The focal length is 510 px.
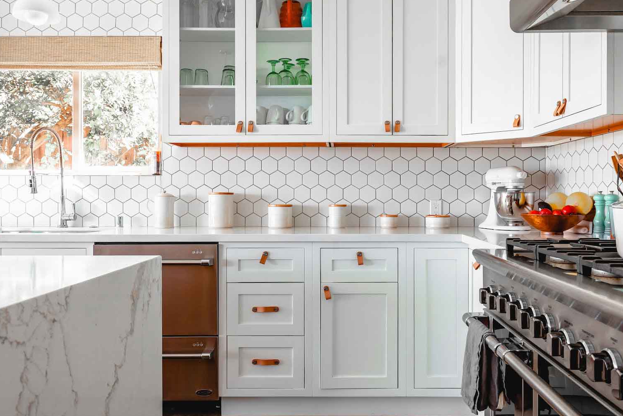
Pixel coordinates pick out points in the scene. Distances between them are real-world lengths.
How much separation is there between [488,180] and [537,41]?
0.75 metres

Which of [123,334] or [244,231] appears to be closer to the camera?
[123,334]

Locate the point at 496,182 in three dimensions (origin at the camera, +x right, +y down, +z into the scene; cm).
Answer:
(97, -13, 260)

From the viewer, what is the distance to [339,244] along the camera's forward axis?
2448 mm

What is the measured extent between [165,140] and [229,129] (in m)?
0.35

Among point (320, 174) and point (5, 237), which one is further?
point (320, 174)

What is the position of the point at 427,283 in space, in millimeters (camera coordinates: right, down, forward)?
(563, 365, 2425)

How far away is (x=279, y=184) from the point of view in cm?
305

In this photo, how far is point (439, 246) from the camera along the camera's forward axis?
2.42 metres

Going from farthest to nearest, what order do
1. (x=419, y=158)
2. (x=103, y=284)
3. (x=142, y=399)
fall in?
(x=419, y=158) → (x=142, y=399) → (x=103, y=284)

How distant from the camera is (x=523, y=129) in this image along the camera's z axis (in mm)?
2352

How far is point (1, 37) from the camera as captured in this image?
3.12 metres

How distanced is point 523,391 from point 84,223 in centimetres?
265

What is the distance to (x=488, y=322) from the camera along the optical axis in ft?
5.39

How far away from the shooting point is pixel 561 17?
146 cm

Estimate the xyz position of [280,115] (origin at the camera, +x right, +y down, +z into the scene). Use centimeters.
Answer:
(-17, -50, 273)

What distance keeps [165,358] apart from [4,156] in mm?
1732

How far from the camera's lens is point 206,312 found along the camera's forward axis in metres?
2.47

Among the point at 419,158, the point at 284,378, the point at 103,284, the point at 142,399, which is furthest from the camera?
the point at 419,158

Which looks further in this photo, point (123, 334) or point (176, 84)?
point (176, 84)

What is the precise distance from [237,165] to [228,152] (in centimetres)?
9

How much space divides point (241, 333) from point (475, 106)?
1618 millimetres

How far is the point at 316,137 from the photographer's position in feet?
8.83
